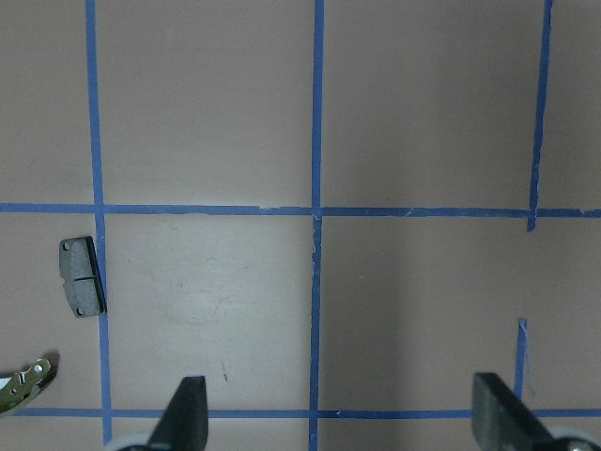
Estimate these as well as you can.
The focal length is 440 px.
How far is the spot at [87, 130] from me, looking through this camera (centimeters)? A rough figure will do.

I'd estimate 47 cm.

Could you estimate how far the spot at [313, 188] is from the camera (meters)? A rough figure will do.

I'd say 0.48 m.

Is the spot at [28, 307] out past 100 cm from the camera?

No.

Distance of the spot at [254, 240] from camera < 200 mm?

No.

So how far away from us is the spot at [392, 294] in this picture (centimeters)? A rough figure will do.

Roughly 50 cm.

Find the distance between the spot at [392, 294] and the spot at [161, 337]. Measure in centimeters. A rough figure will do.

approx 27 cm

